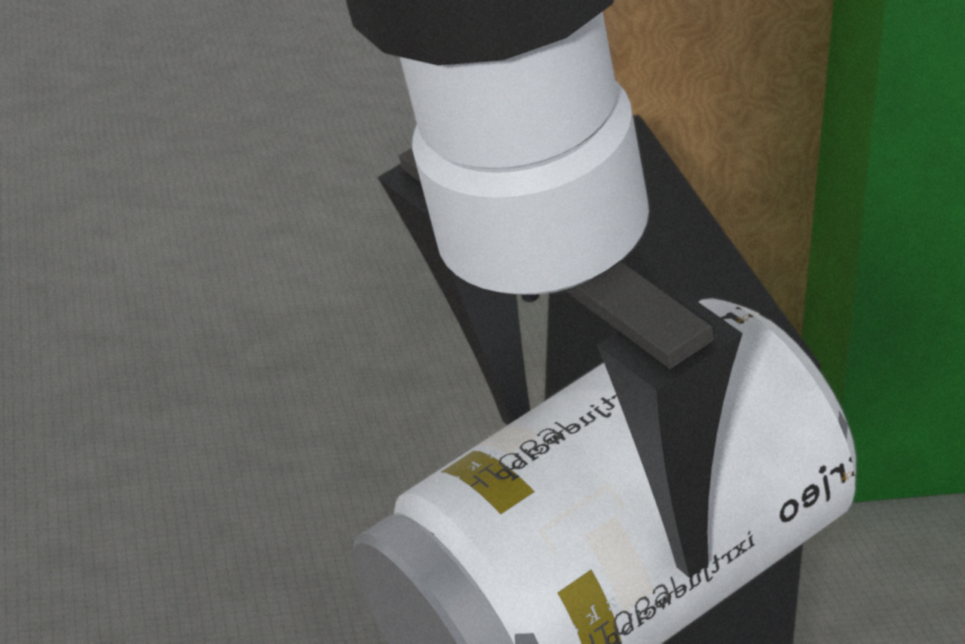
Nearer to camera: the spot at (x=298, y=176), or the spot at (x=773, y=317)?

the spot at (x=773, y=317)

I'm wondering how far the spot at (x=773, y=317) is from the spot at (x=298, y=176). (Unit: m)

2.01 m

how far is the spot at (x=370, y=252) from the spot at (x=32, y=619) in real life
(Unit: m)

1.13 m

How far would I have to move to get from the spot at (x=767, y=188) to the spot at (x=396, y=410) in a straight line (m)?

0.62 m

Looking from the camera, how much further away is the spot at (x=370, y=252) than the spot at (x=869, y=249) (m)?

0.85 m

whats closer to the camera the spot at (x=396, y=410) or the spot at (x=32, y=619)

the spot at (x=32, y=619)

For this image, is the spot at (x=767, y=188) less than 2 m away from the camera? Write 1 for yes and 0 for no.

0

